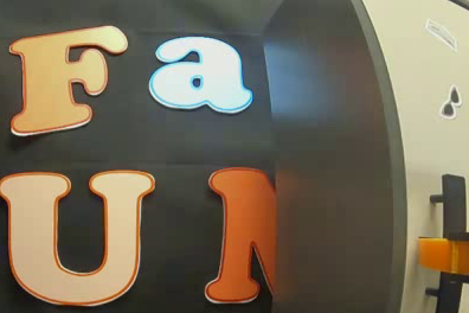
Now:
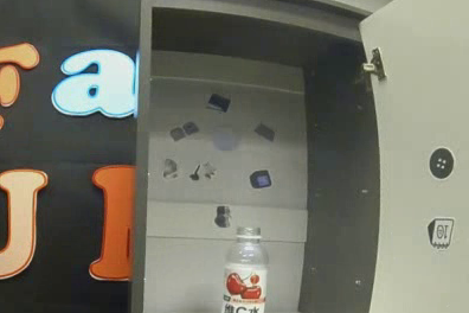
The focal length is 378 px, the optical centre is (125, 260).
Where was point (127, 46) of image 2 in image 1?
[228, 35]
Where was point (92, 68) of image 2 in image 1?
[193, 56]
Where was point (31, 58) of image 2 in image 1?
[118, 42]
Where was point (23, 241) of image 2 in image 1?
[123, 258]
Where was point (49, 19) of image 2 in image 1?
[131, 2]
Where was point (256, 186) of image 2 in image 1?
hidden
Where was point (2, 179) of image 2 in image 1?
[96, 182]
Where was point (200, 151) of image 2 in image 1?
hidden
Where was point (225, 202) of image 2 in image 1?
hidden
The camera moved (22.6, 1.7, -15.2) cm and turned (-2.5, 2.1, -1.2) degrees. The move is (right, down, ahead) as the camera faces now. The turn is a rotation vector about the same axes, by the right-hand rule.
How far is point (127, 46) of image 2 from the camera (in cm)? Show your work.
In image 1: (228, 35)
Lens distortion: too large to triangulate
Depth ~ 88.8 cm
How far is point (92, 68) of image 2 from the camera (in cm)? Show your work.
In image 1: (193, 56)
Lens distortion: too large to triangulate
Depth ~ 89.5 cm
